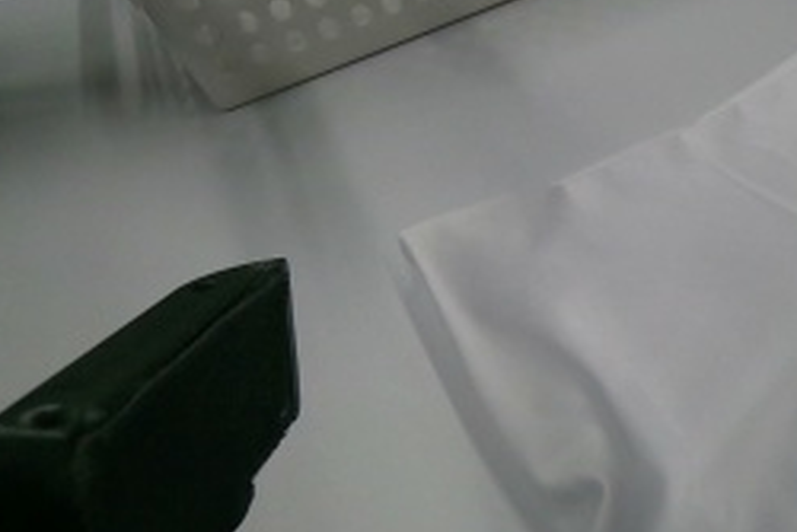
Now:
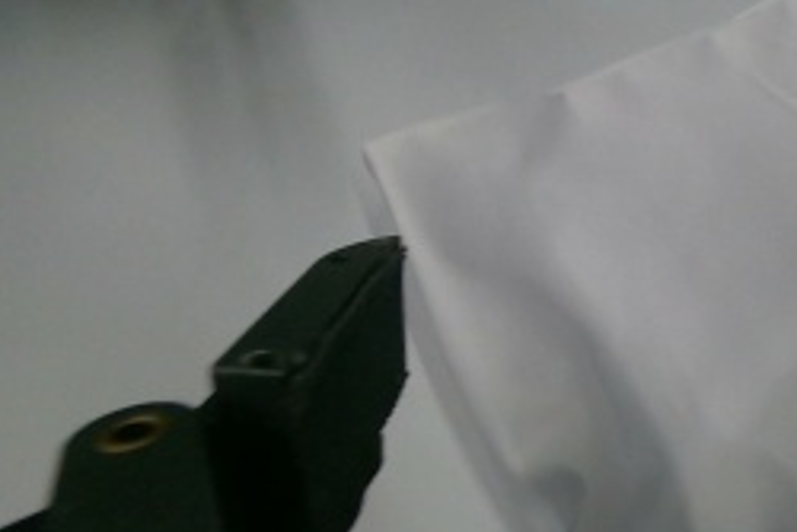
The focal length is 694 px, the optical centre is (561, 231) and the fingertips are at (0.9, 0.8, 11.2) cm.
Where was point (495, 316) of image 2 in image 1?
[519, 362]
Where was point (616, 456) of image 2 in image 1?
[627, 467]
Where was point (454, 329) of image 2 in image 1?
[486, 374]
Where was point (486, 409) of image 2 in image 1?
[515, 436]
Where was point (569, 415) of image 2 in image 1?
[586, 437]
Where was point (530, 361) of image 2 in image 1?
[551, 395]
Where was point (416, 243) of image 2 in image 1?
[449, 310]
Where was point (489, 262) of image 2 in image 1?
[510, 322]
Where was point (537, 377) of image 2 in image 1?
[557, 409]
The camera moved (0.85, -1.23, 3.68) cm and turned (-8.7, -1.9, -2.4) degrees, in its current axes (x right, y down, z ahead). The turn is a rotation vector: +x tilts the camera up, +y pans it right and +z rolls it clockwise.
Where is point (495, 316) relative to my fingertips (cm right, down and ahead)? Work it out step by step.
In image 1: (519, 362)
Lens distortion: small
Corrected for the turn = (519, 362) rotated by (8.7, 1.9, 2.4) degrees = (539, 254)
Parallax in y = 254 - 316 = -62 px
Pixels from centre = 254 - 231 = 23 px
Depth = (focal length · move down - pixels from centre · move ahead) / parallax = (694 · (-1.23) - 23 · 3.68) / (-62) = (-853.62 - 84.64) / (-62) = -938.26 / (-62) = 15.1 cm
Right of the camera = (x - centre x) · depth / focal length = (495 - 561) · 15.1 / 694 = -1.4 cm
Down from the camera = (y - centre y) · depth / focal length = (316 - 231) · 15.1 / 694 = 1.8 cm
Offset = (right, down, depth) - fingertips = (-1.4, 1.8, 15.1) - (0.9, 0.8, 11.2) = (-2.3, 1.0, 3.9) cm
Is that point where the fingertips would close? no
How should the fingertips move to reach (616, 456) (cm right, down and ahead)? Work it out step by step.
In image 1: (627, 467)
Lens distortion: small
Corrected for the turn = (627, 467) rotated by (8.7, 1.9, 2.4) degrees = (640, 358)
Parallax in y = 358 - 456 = -98 px
Pixels from centre = 358 - 231 = 127 px
Depth = (focal length · move down - pixels from centre · move ahead) / parallax = (694 · (-1.23) - 127 · 3.68) / (-98) = (-853.62 - 467.36) / (-98) = -1320.98 / (-98) = 13.5 cm
Right of the camera = (x - centre x) · depth / focal length = (616 - 561) · 13.5 / 694 = 1.1 cm
Down from the camera = (y - centre y) · depth / focal length = (456 - 231) · 13.5 / 694 = 4.4 cm
Offset = (right, down, depth) - fingertips = (1.1, 4.4, 13.5) - (0.9, 0.8, 11.2) = (0.2, 3.6, 2.3) cm
Is that point where the fingertips would close? no
